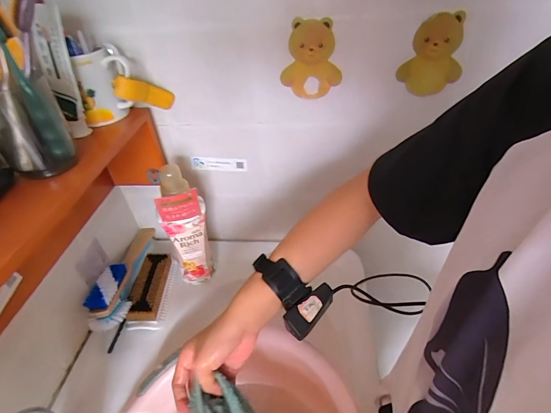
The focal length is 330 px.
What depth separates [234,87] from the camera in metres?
0.515

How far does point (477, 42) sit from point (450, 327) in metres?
0.393

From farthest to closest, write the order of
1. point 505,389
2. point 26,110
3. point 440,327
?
point 26,110 → point 440,327 → point 505,389

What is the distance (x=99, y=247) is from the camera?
0.579m

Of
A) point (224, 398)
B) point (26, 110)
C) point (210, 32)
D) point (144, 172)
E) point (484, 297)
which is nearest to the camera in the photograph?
point (484, 297)

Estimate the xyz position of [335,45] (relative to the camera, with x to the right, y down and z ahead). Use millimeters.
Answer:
(83, -223, 454)

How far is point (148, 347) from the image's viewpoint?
1.870 feet

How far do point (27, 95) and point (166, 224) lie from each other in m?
0.265

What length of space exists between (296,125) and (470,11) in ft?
0.887

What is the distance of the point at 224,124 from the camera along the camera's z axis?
55.6cm

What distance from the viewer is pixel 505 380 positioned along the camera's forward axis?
18.1 centimetres

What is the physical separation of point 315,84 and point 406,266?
1.514 feet

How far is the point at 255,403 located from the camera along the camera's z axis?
510 millimetres

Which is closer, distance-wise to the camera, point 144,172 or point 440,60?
point 440,60

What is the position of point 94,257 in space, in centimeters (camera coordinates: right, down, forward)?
(-31.4, 8.8, 56.8)

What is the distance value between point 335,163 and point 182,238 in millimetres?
297

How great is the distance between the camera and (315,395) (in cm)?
50.5

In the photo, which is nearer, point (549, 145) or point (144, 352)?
point (549, 145)

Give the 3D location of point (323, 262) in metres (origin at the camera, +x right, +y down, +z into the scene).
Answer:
(0.061, 0.072, 0.421)

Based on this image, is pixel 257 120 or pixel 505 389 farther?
pixel 257 120

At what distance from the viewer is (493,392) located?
0.186m

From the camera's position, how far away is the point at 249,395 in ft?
1.693

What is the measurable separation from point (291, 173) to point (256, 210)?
112mm
